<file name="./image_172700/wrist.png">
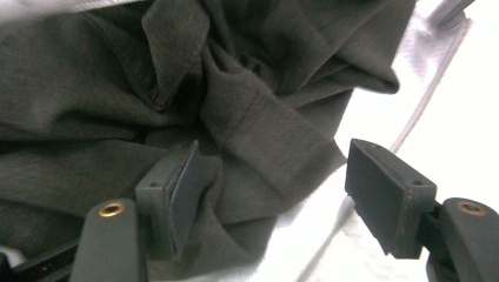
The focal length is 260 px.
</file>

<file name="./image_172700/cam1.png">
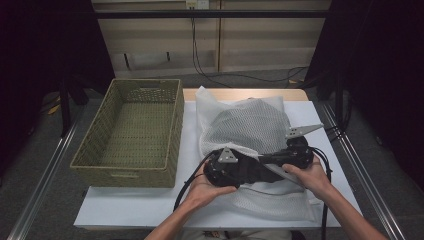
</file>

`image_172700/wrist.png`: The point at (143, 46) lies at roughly 0.112 meters from the camera.
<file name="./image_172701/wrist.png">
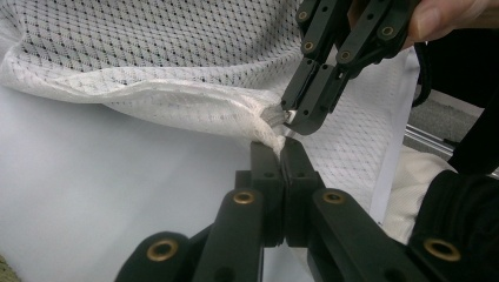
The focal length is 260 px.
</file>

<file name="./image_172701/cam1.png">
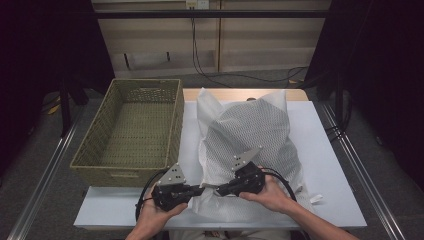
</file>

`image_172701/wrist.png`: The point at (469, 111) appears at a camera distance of 1.337 meters.
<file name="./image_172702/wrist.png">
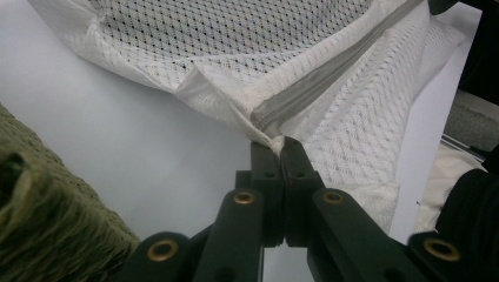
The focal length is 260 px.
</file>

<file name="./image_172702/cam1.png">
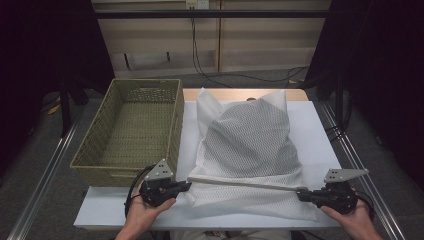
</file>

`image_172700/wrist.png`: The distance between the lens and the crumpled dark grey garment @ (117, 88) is 0.110 meters.
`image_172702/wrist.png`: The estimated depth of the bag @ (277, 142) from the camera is 0.118 meters.
